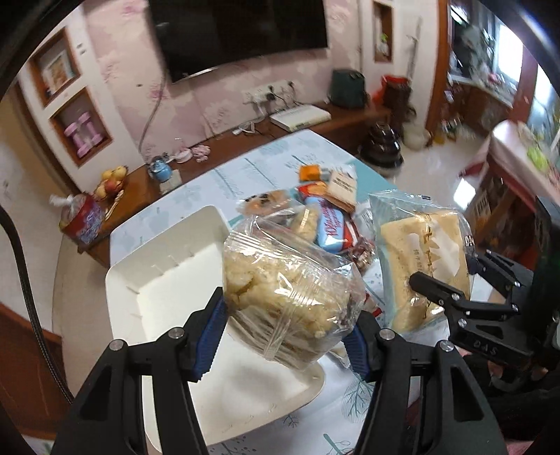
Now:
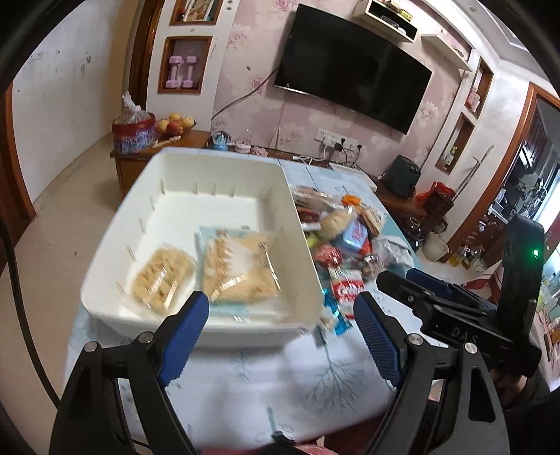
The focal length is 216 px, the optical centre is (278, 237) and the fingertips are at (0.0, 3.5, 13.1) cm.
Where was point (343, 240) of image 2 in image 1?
[320, 245]
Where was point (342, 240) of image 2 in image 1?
[320, 245]
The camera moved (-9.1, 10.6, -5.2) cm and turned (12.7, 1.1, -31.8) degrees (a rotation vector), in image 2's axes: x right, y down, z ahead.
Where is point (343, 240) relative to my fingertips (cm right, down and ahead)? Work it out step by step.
In image 1: (320, 245)
Lens distortion: small
Corrected for the turn = (320, 245) rotated by (-12.7, -1.1, 31.8) degrees = (293, 313)
Shift in y = 313 - 240 = 73 px
Pixels from centre = 313 - 237 = 76 px
Depth = (focal length * move down - pixels from centre * move ahead) / shift = (216 * 10.6 - 76 * (-5.2)) / 73 = (2289.6 - (-395.2)) / 73 = 2684.8 / 73 = 36.8 cm
Right of the camera ≈ 11.4 cm
Down from the camera ≈ 0.7 cm
Offset = (right, down, depth) - fingertips = (11.4, 0.7, 36.8) - (0.0, 3.5, 13.1) = (11.4, -2.8, 23.7) cm
Between the fingers? no
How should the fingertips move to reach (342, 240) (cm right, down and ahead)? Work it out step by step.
In image 1: (320, 245)
Lens distortion: small
Corrected for the turn = (320, 245) rotated by (-12.7, -1.1, 31.8) degrees = (293, 313)
Shift in y = 313 - 240 = 73 px
Pixels from centre = 313 - 237 = 76 px
Depth = (focal length * move down - pixels from centre * move ahead) / shift = (216 * 10.6 - 76 * (-5.2)) / 73 = (2289.6 - (-395.2)) / 73 = 2684.8 / 73 = 36.8 cm
Right of the camera ≈ 11.3 cm
Down from the camera ≈ 0.6 cm
Offset = (right, down, depth) - fingertips = (11.3, 0.6, 36.8) - (0.0, 3.5, 13.1) = (11.3, -2.9, 23.7) cm
Between the fingers? no
